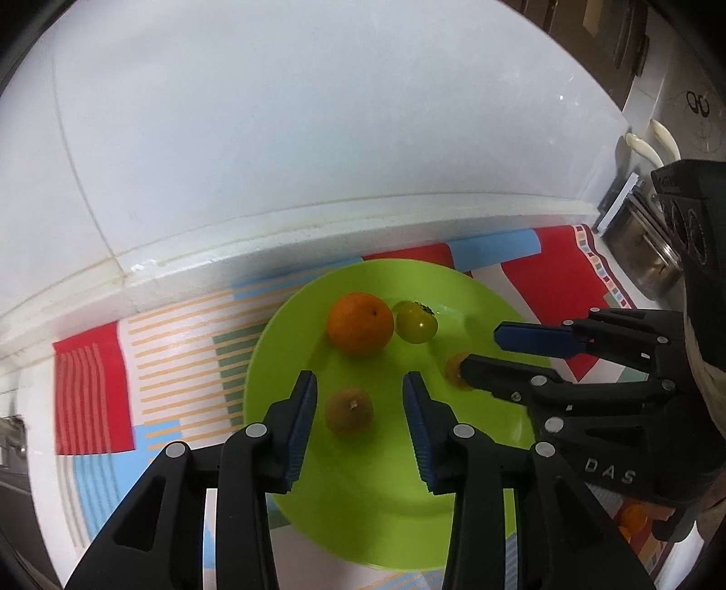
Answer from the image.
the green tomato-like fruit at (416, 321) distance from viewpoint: 17.9 centimetres.
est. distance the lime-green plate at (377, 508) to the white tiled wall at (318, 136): 21.6 centimetres.
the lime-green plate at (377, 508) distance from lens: 12.3 centimetres.
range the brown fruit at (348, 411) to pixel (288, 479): 7.2 centimetres.
